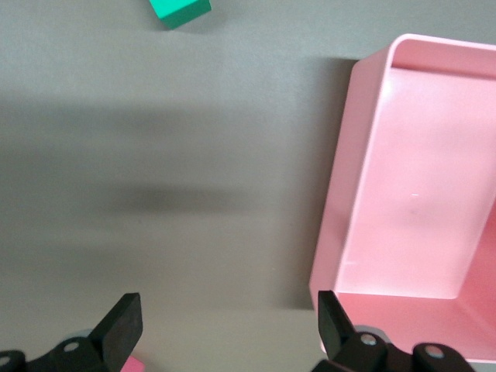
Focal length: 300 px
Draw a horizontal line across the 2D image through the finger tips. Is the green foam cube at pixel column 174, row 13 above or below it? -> Above.
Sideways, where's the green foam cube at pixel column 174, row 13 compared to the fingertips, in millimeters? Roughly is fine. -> Left: 56 millimeters.
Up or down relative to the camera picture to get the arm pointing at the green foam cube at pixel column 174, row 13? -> Up.
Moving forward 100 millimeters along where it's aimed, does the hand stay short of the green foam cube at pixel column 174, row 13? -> Yes.
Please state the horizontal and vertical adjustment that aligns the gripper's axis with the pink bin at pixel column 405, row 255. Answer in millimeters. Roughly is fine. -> Right: 227 millimeters, then down: 62 millimeters.
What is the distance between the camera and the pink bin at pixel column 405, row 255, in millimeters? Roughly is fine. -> 408 millimeters.
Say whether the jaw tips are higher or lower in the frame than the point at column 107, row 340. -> Higher.
